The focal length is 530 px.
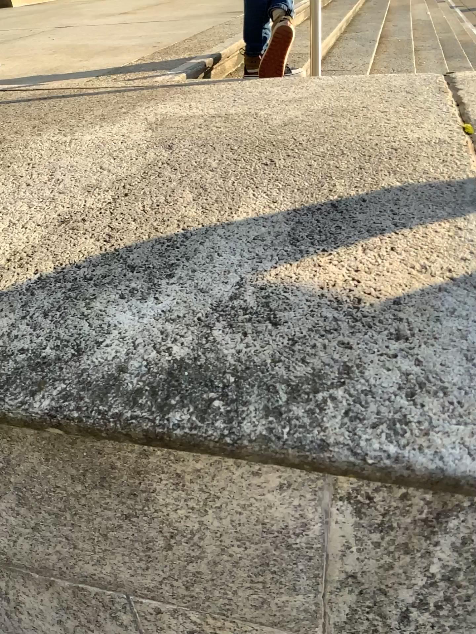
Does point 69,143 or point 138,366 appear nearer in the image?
point 138,366

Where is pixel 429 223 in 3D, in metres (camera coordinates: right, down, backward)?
(0.25, -0.11, -0.68)

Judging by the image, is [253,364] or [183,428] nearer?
[183,428]

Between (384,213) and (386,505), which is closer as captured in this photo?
(386,505)

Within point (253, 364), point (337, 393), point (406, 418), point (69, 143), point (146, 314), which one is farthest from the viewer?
point (69, 143)

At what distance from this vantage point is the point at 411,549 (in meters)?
0.63

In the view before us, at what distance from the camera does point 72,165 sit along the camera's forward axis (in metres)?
0.97

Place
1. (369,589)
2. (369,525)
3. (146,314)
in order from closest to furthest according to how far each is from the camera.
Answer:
(146,314)
(369,525)
(369,589)

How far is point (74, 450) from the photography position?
2.27 ft

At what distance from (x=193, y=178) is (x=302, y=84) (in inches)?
31.4

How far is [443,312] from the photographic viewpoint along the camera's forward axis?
52 cm

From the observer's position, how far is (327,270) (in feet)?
1.98

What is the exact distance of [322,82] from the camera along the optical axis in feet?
4.92

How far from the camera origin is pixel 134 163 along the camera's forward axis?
95 centimetres

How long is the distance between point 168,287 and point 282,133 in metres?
0.54

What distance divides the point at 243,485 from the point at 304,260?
28cm

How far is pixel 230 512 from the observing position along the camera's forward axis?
2.22 feet

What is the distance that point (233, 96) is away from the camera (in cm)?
141

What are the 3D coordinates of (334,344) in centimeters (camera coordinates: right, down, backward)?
(9, 3, -50)

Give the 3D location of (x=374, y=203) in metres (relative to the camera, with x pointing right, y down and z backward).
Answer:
(0.19, -0.15, -0.73)

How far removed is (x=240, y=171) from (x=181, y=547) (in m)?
0.59

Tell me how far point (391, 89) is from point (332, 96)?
0.16m

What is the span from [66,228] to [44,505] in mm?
419
